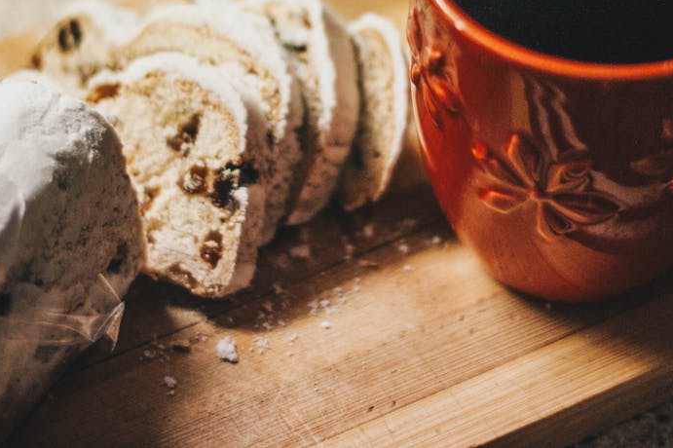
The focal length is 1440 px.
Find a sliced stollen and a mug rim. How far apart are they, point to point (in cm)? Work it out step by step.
Sliced stollen: pixel (190, 167), depth: about 39.7 cm
Mug rim: pixel (586, 67), depth: about 32.2 cm
Gap in the image plane: about 10.2 cm
Depth gap = 39.7 - 32.2 = 7.5 cm
Distance = sqrt(gap in the image plane^2 + depth gap^2) = sqrt(10.2^2 + 7.5^2) = 12.7 cm
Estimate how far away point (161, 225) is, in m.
0.40
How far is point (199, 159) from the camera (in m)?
0.40
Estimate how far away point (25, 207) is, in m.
0.35
